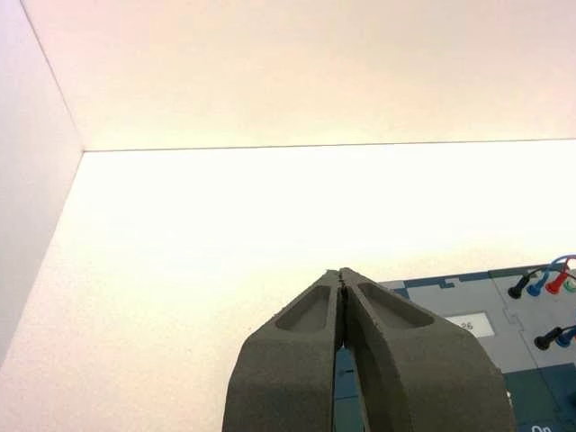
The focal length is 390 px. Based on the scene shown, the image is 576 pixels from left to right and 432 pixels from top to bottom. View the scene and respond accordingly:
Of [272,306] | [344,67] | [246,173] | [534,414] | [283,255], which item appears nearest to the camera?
[534,414]

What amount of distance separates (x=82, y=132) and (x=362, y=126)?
0.46m

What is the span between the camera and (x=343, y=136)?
26.99 inches

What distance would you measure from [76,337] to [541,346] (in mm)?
497

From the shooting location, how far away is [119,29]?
0.54m

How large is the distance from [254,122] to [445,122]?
13.29 inches

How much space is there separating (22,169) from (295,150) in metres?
0.39

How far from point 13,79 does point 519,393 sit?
0.65 meters

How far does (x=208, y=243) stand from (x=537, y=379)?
0.41 m

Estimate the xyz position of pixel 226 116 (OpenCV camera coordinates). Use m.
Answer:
(-0.099, -0.162, 0.643)

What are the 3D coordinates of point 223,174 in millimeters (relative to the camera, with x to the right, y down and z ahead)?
(-103, -68, 641)

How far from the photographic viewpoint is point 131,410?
40.8 centimetres

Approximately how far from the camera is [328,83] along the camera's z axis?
1.998 feet

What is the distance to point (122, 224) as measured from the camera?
0.57m

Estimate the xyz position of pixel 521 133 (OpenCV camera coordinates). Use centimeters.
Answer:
(44.2, -15.6, 70.7)

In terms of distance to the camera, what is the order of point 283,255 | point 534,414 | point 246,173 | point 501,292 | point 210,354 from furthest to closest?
point 246,173 > point 283,255 > point 210,354 > point 501,292 > point 534,414

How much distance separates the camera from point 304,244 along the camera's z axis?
54.9cm

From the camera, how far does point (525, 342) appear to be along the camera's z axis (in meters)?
0.36

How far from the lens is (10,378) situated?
429mm

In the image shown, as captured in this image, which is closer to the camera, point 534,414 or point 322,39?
point 534,414

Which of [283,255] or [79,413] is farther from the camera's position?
[283,255]

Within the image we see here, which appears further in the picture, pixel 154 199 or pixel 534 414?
pixel 154 199

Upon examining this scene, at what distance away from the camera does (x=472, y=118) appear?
2.214 ft
